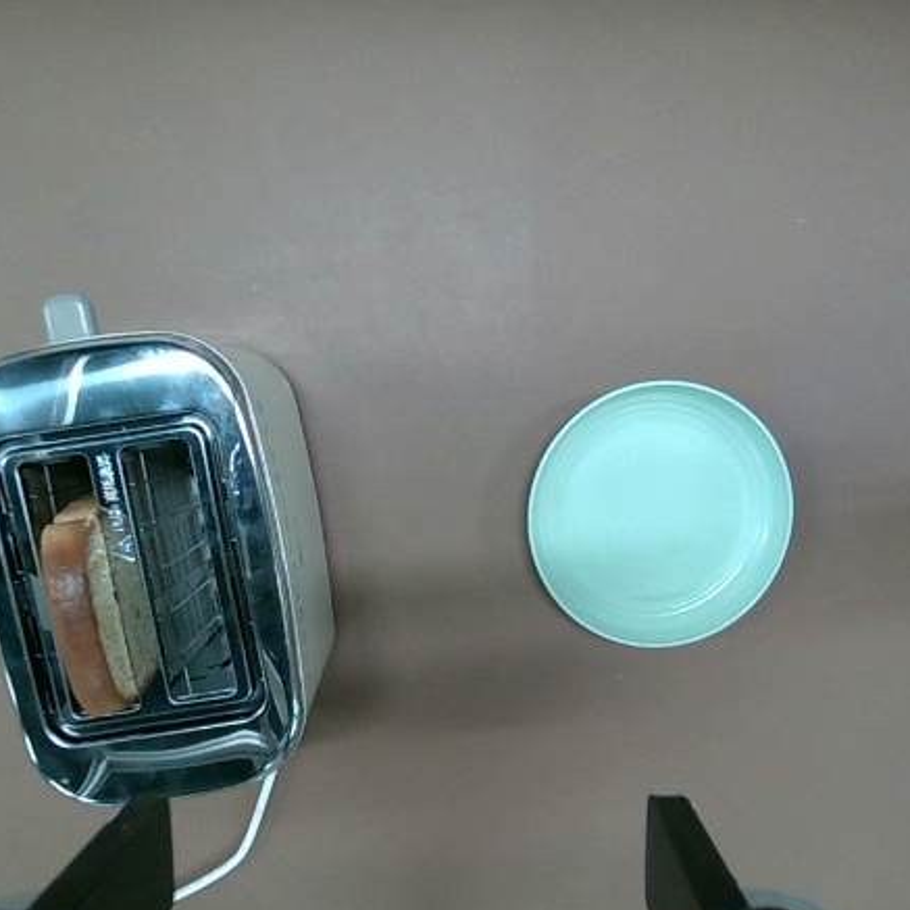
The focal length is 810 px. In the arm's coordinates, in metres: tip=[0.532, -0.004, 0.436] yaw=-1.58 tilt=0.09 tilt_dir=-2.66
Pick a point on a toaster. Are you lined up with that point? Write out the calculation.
Toaster: pixel (171, 427)
Where the gripper would land: (424, 493)
Offset right in the image ≈ -0.124 m
Offset up in the image ≈ 0.064 m
Image right, in the arm's axes = (cos(yaw), sin(yaw)) = (cos(-1.58), sin(-1.58)) = (-0.009, -1.000)
Image up, in the arm's axes = (-sin(yaw), cos(yaw)) = (1.000, -0.009)
Move = offset right × image right + offset up × image up = -0.124 × (-0.009, -1.000) + 0.064 × (1.000, -0.009) = (0.065, 0.123) m
Goal = tip + move = (0.532, -0.004) + (0.065, 0.123) = (0.597, 0.119) m
Distance to move = √(0.065² + 0.123²) = 0.139 m
Lined up (within 0.02 m)? 0.139 ≥ 0.02, so no
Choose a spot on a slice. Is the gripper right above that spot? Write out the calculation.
Slice: pixel (103, 619)
Where the gripper would land: (424, 493)
Offset right in the image ≈ -0.152 m
Offset up in the image ≈ -0.023 m
Image right, in the arm's axes = (cos(yaw), sin(yaw)) = (cos(-1.58), sin(-1.58)) = (-0.009, -1.000)
Image up, in the arm's axes = (-sin(yaw), cos(yaw)) = (1.000, -0.009)
Move = offset right × image right + offset up × image up = -0.152 × (-0.009, -1.000) + (-0.023) × (1.000, -0.009) = (-0.022, 0.152) m
Goal = tip + move = (0.532, -0.004) + (-0.022, 0.152) = (0.510, 0.148) m
Distance to move = √((-0.022)² + 0.152²) = 0.154 m
Lined up (within 0.02 m)? 0.154 ≥ 0.02, so no
